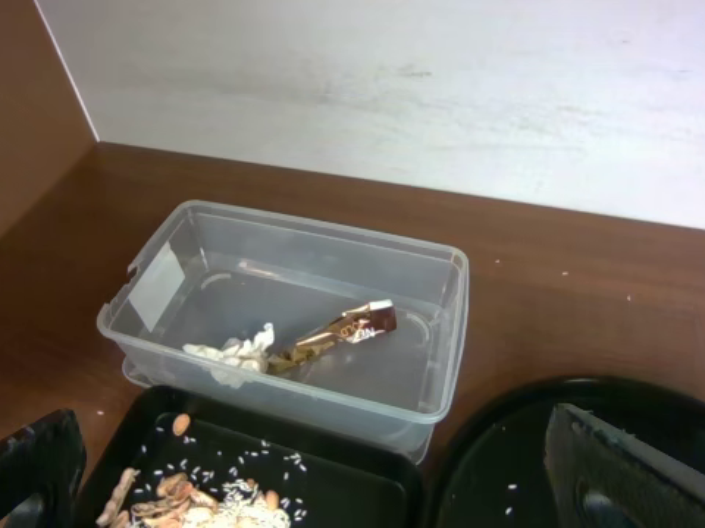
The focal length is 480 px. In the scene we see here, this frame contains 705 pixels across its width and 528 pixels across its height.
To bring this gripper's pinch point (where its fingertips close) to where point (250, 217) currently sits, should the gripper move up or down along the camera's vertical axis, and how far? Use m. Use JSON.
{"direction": "up", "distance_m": 0.085}

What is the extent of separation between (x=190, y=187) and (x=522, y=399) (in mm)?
530

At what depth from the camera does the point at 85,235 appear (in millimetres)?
632

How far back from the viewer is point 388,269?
51.8 cm

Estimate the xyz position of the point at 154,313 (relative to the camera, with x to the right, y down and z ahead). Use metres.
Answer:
(-0.210, 0.052, 0.493)

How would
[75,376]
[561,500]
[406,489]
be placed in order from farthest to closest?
[75,376] > [406,489] > [561,500]

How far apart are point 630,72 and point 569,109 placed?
0.222ft

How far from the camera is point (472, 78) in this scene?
1.876ft

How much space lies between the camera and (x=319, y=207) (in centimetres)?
67.0

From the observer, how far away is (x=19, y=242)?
2.039ft

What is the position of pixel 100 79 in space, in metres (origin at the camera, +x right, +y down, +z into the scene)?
(-0.380, -0.278, 0.690)

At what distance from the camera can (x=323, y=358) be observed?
50.4cm

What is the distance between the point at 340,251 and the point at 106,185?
42.3cm

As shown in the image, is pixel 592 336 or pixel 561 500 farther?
pixel 592 336

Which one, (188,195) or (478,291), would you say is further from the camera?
(188,195)

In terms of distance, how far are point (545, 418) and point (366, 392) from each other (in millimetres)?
172

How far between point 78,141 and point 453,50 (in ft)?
1.94

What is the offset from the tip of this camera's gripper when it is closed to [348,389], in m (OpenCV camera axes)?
(0.003, 0.093, 0.388)

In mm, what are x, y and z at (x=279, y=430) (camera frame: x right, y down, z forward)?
(-68, 154, 436)

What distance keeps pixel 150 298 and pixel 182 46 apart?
357 millimetres

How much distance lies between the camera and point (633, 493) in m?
0.07

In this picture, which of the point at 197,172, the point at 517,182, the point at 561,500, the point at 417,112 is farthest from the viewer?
the point at 197,172

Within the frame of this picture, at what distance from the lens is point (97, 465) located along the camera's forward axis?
39.6 centimetres

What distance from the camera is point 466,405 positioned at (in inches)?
18.87

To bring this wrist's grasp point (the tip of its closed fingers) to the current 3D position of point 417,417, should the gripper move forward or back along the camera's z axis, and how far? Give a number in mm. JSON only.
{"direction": "forward", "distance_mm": 268}

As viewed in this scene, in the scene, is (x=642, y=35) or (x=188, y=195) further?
(x=188, y=195)

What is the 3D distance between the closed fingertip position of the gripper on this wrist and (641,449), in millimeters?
56
